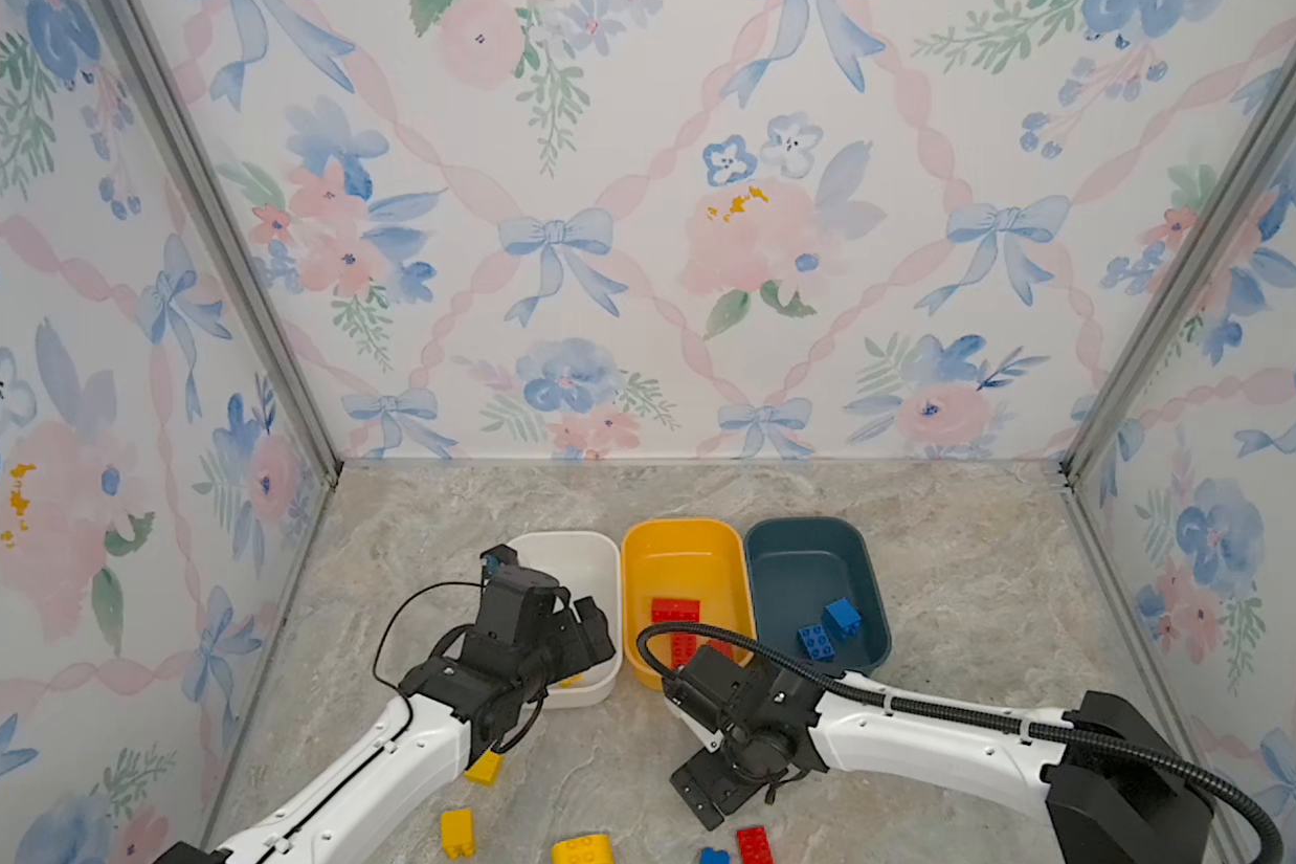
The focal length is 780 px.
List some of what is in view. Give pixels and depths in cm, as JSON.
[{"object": "large yellow lego brick", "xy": [582, 858], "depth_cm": 82.1}, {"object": "yellow lego brick", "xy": [456, 828], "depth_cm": 85.6}, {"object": "blue lego brick", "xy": [844, 619], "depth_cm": 101.9}]
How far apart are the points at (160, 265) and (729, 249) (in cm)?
65.5
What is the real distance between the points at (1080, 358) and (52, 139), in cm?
122.7
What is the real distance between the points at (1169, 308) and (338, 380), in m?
1.142
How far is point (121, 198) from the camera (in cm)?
79.5
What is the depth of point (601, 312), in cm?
106.4
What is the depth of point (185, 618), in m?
0.914
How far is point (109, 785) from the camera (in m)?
0.770
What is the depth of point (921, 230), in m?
0.975
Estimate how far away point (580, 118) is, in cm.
87.7
